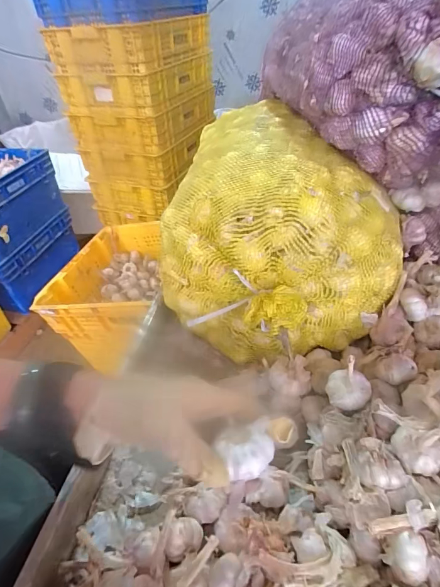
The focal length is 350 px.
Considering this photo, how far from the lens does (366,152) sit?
0.455 metres

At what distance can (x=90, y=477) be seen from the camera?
39.0cm

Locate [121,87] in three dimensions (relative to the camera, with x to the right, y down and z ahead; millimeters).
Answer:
(-356, -743, 1260)

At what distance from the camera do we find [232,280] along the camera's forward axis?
46.0 cm

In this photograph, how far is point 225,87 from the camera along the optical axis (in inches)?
98.02

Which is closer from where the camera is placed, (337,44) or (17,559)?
(17,559)

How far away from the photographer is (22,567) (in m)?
0.305

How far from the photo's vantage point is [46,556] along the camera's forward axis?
0.330m

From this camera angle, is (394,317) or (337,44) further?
(394,317)

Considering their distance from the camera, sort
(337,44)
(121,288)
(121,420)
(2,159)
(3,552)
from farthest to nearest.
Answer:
(2,159) → (121,288) → (337,44) → (3,552) → (121,420)

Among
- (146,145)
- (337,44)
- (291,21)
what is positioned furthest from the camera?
(146,145)

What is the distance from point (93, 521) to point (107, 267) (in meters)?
0.806

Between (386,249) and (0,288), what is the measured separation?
5.216 ft

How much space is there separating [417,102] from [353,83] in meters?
0.073

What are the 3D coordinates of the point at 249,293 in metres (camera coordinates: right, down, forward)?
(0.039, 0.000, 0.461)

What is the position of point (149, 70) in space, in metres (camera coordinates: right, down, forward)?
(-0.242, -0.768, 1.208)

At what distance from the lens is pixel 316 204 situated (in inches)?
16.69

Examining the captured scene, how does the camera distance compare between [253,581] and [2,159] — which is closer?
[253,581]

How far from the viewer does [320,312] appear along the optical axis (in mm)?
465

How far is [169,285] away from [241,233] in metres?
0.145

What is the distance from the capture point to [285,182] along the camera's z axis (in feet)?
1.415

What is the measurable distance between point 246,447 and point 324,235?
270mm

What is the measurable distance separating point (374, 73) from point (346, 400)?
0.362m
